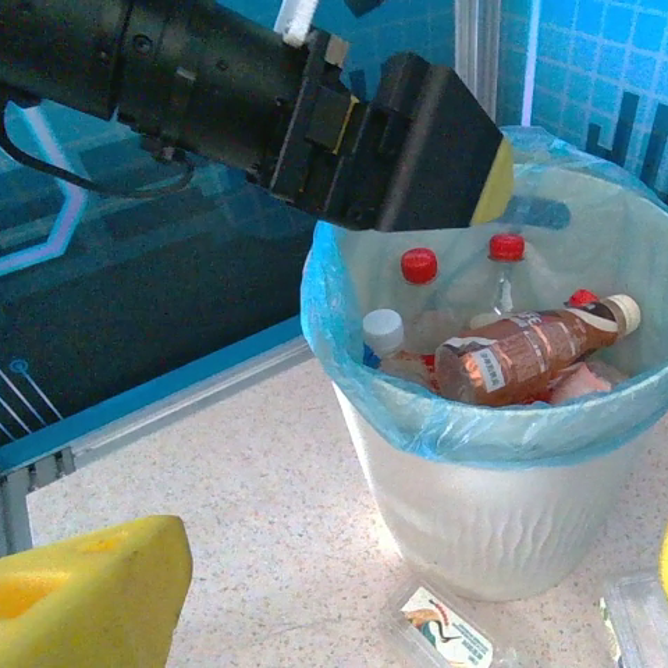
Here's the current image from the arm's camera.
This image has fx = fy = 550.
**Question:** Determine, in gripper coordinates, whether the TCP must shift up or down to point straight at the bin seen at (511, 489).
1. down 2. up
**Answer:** 1

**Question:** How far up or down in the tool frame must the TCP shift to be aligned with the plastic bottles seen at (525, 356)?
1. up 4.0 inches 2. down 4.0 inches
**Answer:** 2

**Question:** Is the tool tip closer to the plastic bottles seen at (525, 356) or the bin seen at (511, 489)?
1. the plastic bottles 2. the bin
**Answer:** 2

